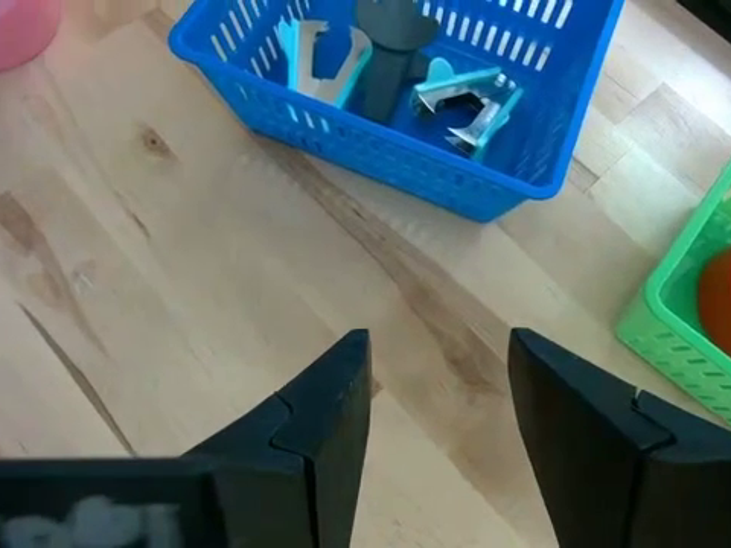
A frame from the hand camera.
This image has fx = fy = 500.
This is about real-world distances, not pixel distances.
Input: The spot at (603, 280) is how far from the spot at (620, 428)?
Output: Somewhere around 16.8 cm.
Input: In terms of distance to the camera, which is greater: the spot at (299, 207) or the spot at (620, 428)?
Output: The spot at (299, 207) is further.
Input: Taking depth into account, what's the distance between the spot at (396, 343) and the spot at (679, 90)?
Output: I get 20.5 cm.
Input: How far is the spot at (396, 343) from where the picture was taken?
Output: Around 20.7 cm.
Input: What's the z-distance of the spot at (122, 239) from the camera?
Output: About 22.1 cm from the camera.
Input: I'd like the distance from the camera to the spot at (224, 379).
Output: Looks like 20.2 cm.
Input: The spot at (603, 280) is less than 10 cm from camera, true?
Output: no
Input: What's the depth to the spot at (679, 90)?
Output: That's 25.1 cm.
